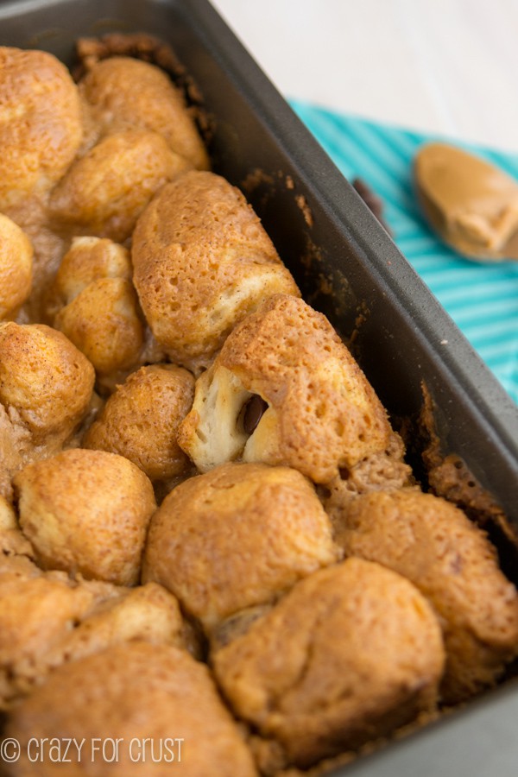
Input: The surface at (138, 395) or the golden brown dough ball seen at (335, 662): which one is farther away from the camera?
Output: The surface at (138, 395).
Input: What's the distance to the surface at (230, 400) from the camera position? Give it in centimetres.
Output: 29.6 centimeters.
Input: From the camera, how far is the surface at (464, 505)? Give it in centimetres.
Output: 28.2 centimeters.
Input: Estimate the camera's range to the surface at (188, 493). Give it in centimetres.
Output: 28.3 centimeters.
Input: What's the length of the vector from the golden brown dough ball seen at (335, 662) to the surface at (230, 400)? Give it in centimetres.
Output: 7.6 centimeters.
